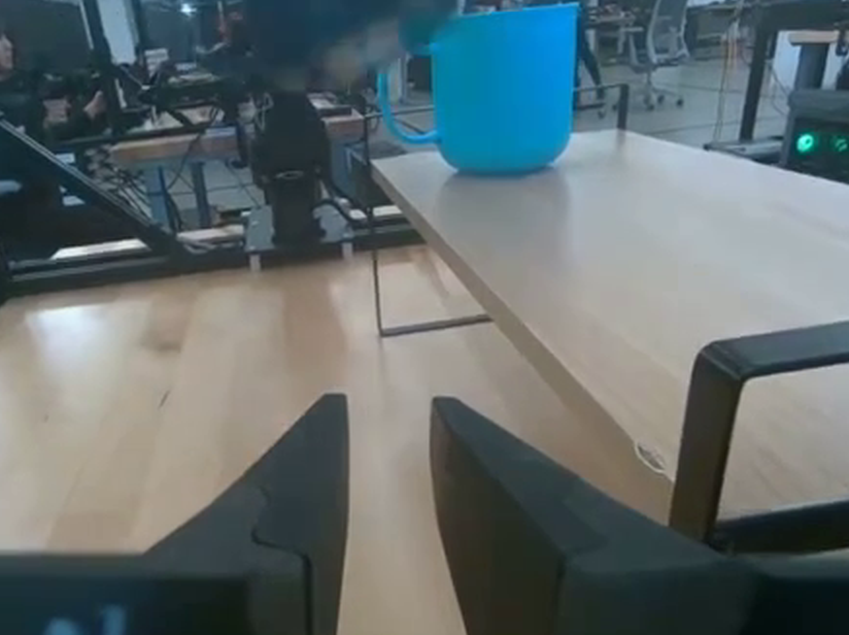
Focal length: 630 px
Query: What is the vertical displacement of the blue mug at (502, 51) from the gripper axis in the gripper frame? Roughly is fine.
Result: Up: 8 cm
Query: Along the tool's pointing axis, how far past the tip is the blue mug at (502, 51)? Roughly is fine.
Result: ~30 cm
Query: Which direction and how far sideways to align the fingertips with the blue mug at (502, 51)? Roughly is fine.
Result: Right: 8 cm
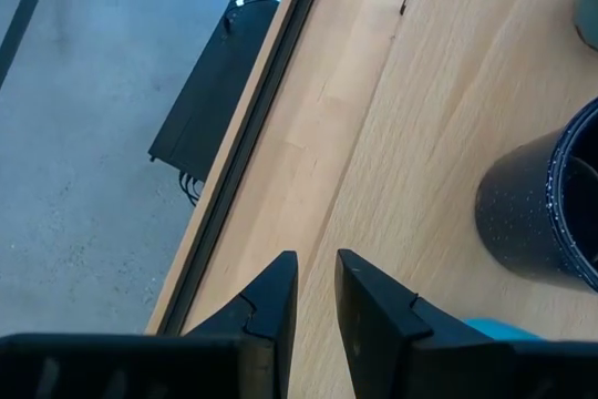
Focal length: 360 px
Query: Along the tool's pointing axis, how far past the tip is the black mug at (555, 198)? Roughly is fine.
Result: ~5 cm
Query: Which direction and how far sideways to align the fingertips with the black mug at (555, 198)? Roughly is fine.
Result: Right: 11 cm
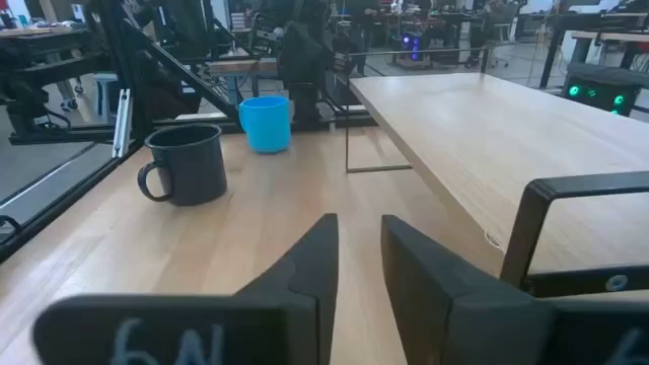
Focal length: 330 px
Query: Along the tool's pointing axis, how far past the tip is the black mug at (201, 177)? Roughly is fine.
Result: ~33 cm
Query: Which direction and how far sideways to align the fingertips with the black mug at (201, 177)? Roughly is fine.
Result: Left: 18 cm
